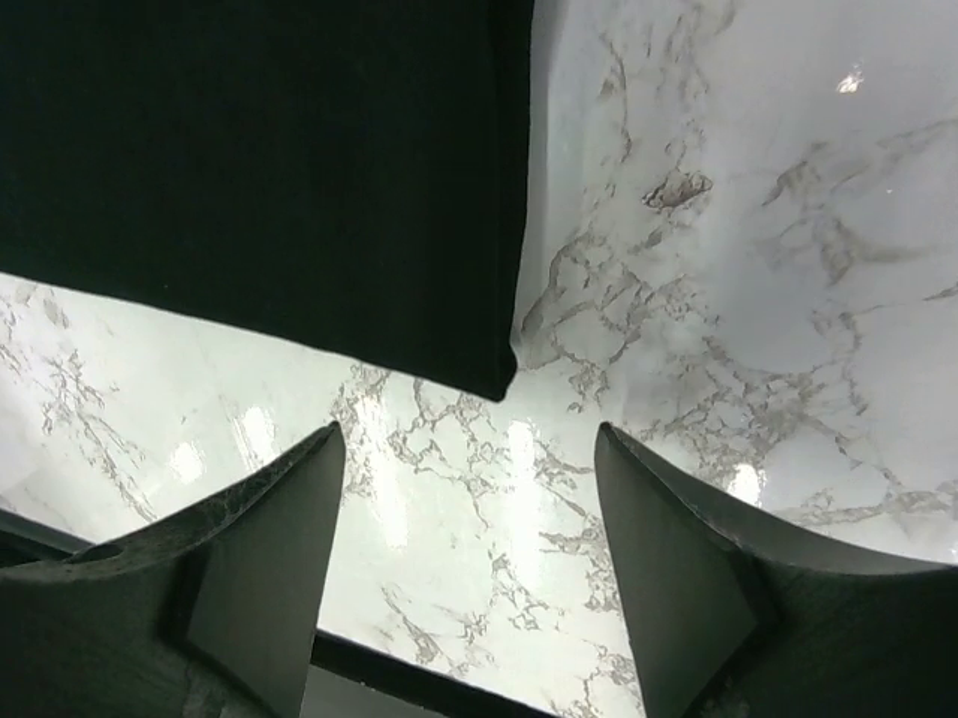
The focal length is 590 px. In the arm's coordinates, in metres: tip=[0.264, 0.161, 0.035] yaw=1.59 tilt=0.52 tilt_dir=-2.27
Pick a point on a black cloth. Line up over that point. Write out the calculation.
Black cloth: at (297, 171)
Spot straight below the gripper: (495, 403)
Offset right in the image ≈ -0.052 m
Offset up in the image ≈ 0.061 m
Image right, in the arm's axes = (cos(yaw), sin(yaw)) = (cos(1.59), sin(1.59)) = (-0.019, 1.000)
Image up, in the arm's axes = (-sin(yaw), cos(yaw)) = (-1.000, -0.019)
Move = offset right · image right + offset up · image up = -0.052 · (-0.019, 1.000) + 0.061 · (-1.000, -0.019) = (-0.060, -0.053) m
Target = tip + move = (0.264, 0.161) + (-0.060, -0.053) = (0.204, 0.108) m
Distance to move = √((-0.060)² + (-0.053)²) = 0.080 m
Lined up before moving (within 0.02 m)? 0.080 ≥ 0.02, so no
